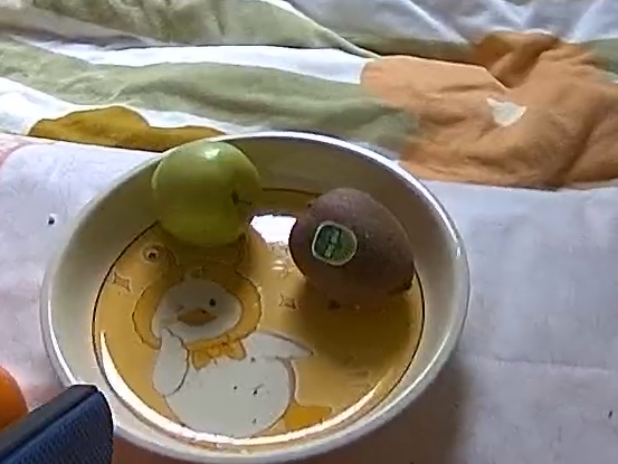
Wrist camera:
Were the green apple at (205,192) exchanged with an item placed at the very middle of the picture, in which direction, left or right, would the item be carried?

left

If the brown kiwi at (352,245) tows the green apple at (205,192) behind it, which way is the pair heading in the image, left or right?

right

